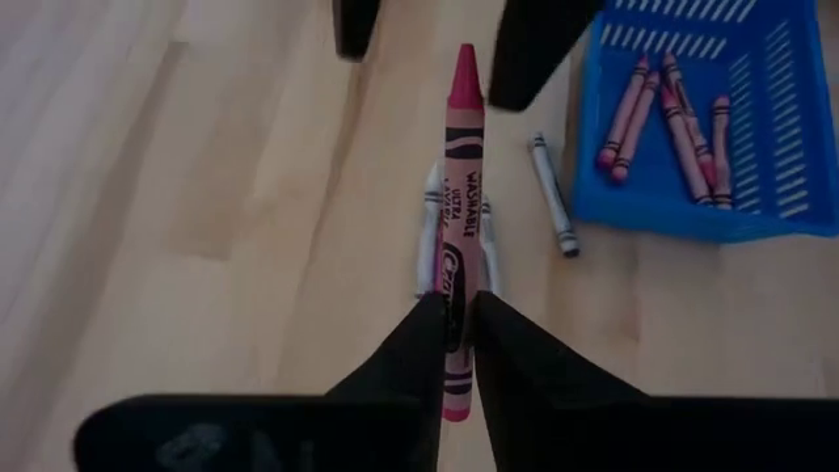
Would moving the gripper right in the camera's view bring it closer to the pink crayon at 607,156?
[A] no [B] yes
B
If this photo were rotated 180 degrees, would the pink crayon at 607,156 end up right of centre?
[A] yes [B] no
B
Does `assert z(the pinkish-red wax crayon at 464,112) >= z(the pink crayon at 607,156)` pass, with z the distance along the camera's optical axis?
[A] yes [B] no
B
